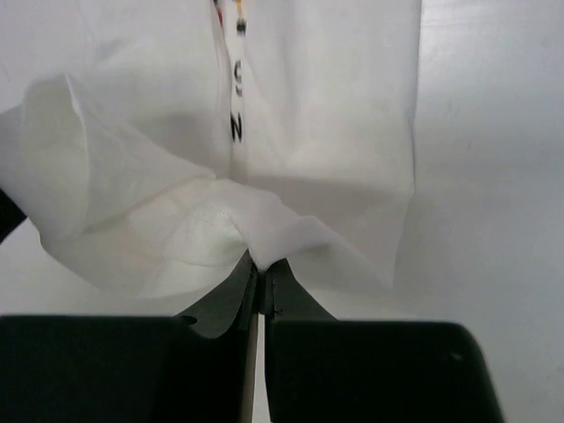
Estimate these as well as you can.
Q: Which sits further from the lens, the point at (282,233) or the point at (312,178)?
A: the point at (312,178)
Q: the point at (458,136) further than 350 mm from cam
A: no
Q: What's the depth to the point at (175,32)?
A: I'd estimate 269 mm.
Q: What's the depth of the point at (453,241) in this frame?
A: I'd say 255 mm.
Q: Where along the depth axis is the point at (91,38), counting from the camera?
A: Roughly 293 mm.
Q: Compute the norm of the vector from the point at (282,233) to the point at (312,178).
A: Looks like 142 mm.
